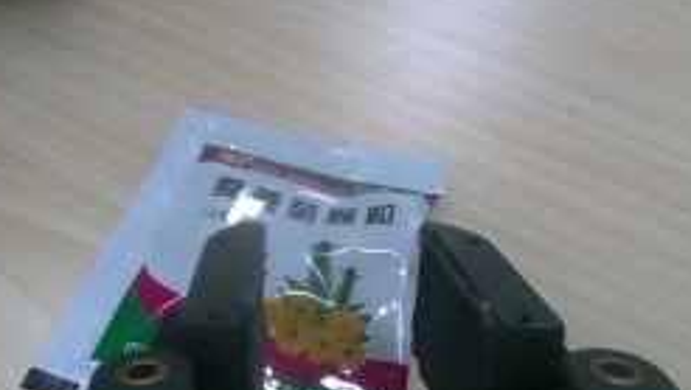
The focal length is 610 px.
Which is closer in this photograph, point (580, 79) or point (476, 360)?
point (476, 360)

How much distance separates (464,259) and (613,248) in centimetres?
8.9

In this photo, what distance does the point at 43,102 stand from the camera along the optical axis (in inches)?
6.07

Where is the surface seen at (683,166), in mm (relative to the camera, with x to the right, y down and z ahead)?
(96, -8, 184)

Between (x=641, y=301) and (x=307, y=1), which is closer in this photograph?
(x=641, y=301)

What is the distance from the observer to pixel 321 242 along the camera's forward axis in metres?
0.132

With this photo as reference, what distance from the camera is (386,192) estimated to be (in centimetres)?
14.7

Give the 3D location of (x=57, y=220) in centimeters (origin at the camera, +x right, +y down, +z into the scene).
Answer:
(-6.6, 0.6, 13.4)

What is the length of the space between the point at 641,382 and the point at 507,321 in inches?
0.60

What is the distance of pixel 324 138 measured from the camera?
16.4 centimetres

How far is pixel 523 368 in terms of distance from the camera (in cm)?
7.3

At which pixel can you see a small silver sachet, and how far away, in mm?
(310,195), 145 mm

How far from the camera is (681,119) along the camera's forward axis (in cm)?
19.8

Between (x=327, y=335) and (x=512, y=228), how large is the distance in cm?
6.3

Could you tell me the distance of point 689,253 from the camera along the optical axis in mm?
165

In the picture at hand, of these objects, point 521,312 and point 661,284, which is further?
point 661,284

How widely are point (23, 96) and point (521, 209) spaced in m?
0.133

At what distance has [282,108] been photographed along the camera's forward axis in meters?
0.169
